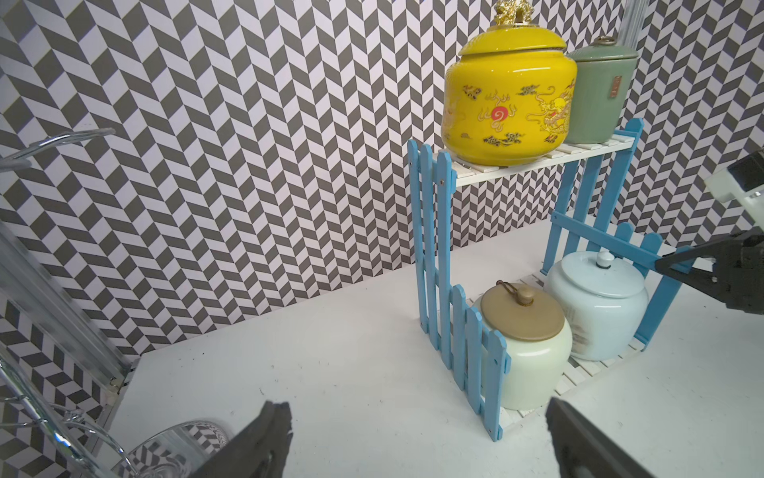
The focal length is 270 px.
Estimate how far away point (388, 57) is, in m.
0.47
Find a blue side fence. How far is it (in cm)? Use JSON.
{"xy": [431, 175], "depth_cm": 28.9}
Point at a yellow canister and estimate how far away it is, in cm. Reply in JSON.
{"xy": [510, 82], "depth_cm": 22.5}
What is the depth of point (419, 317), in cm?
50.8
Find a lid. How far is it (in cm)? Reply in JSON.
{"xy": [521, 311], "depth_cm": 33.3}
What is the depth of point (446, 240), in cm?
29.8
